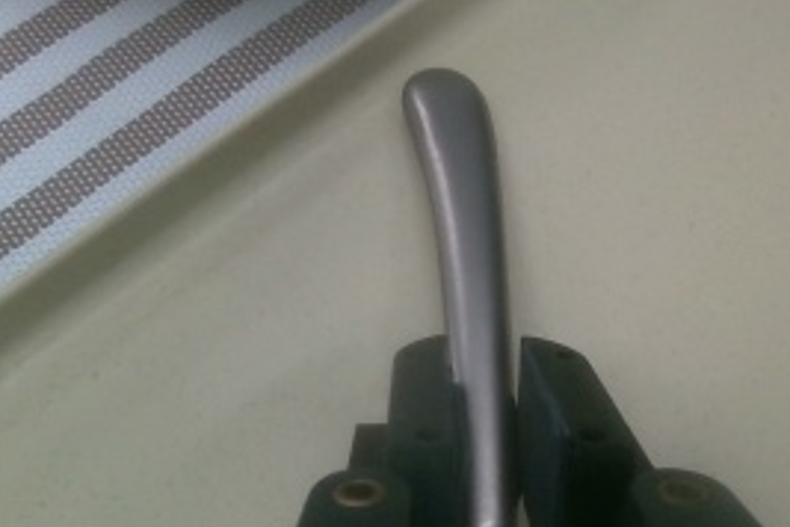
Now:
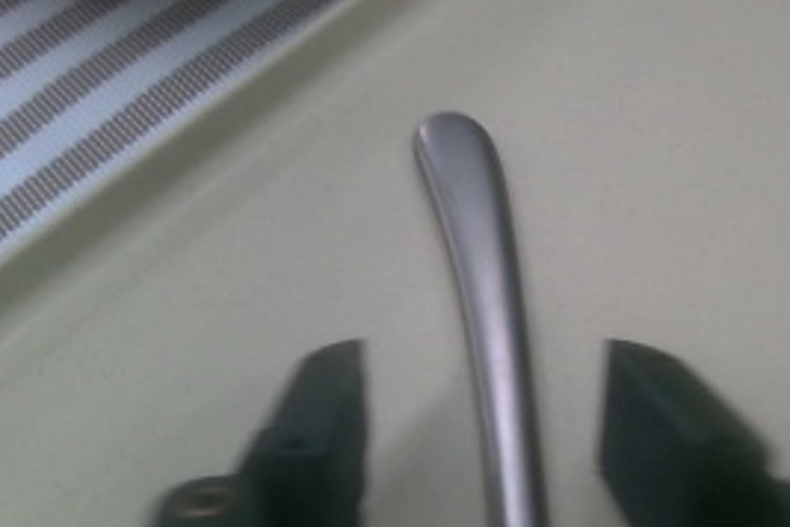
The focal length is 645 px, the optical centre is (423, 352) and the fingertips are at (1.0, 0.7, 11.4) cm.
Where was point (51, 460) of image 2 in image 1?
[107, 471]
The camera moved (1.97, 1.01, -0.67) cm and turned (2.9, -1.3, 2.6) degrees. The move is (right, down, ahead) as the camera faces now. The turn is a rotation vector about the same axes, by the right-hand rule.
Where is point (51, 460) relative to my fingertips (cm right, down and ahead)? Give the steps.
In image 1: (107, 471)
Lens distortion: small
Without the rotation = (107, 471) rotated by (-2.9, 1.3, -2.6) degrees = (128, 518)
Parallax in x = 128 - 51 = 77 px
Pixels from centre = 128 - 423 = -295 px
Depth = (focal length · move right - pixels from centre · move ahead) / parallax = (645 · 1.97 - (-295) · (-0.67)) / 77 = (1270.65 - 197.65) / 77 = 1073 / 77 = 13.9 cm
Right of the camera = (x - centre x) · depth / focal length = (51 - 423) · 13.9 / 645 = -8.0 cm
Down from the camera = (y - centre y) · depth / focal length = (460 - 352) · 13.9 / 645 = 2.3 cm
From the fingertips = (right, down, depth) - fingertips = (-8.0, 2.3, 13.9) - (1.0, 0.7, 11.4) = (-9.0, 1.6, 2.5) cm
Between the fingers? no
